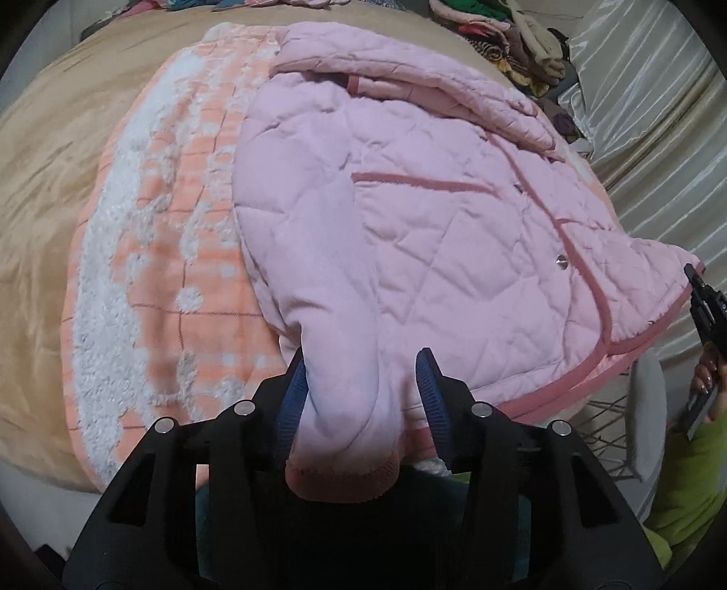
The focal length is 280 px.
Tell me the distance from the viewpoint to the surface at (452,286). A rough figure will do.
About 17 centimetres.
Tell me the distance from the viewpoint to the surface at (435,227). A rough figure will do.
About 19 centimetres.
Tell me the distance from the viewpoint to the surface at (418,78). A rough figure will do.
About 25 centimetres.
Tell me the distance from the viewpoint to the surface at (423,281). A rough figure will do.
About 17 centimetres.
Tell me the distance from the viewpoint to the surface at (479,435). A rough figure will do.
About 7 centimetres.
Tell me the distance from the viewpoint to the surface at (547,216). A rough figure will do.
About 26 centimetres.
